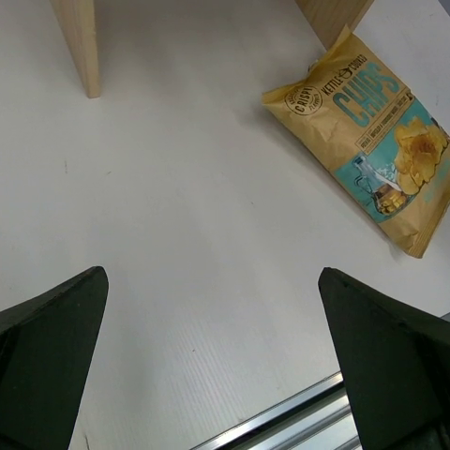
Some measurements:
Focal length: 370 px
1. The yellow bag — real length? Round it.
26 cm.
